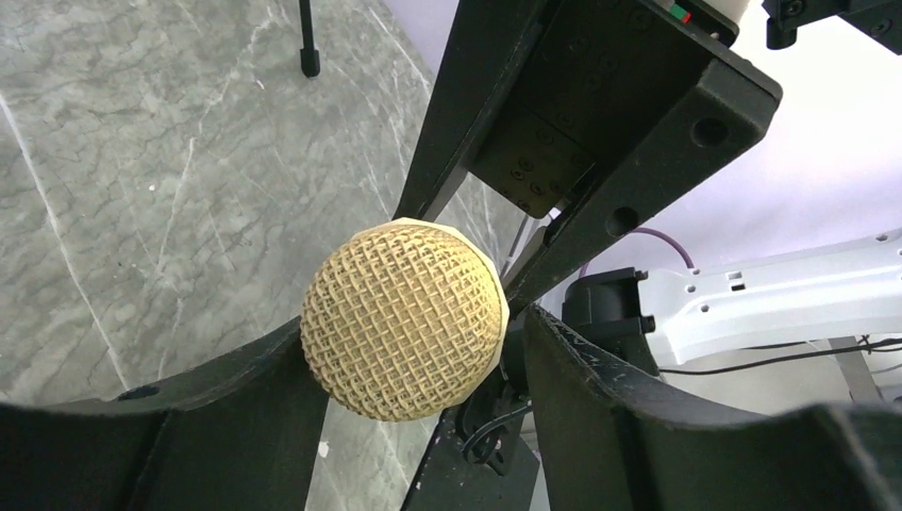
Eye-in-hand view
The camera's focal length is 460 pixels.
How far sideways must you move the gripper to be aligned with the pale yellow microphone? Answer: Left 0.3 cm.
